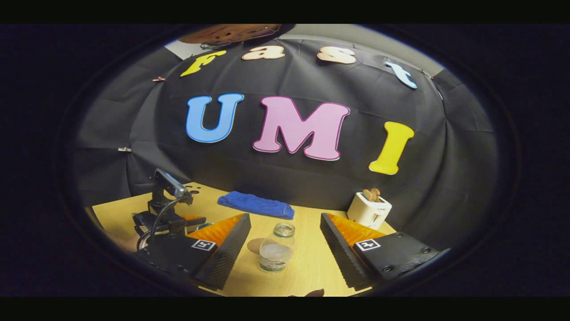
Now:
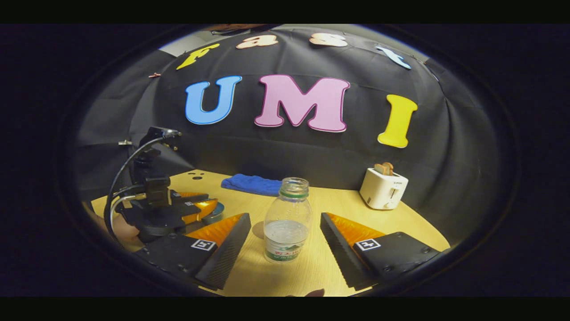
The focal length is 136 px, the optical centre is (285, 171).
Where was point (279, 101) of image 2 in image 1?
[278, 127]
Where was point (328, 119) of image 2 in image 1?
[323, 147]
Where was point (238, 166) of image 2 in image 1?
[234, 184]
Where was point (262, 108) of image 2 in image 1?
[261, 132]
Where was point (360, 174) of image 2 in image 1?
[349, 198]
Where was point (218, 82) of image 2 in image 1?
[220, 98]
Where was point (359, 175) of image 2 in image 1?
[348, 199]
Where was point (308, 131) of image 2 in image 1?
[303, 158]
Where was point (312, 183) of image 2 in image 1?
[303, 204]
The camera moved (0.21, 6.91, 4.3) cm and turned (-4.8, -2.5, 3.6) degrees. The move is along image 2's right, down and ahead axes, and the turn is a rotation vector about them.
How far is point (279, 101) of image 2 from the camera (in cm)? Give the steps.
In image 1: (278, 127)
Lens distortion: too large to triangulate
Estimated depth ≈ 48.4 cm
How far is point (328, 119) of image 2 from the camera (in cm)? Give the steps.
In image 1: (323, 147)
Lens distortion: too large to triangulate
Estimated depth ≈ 49.7 cm
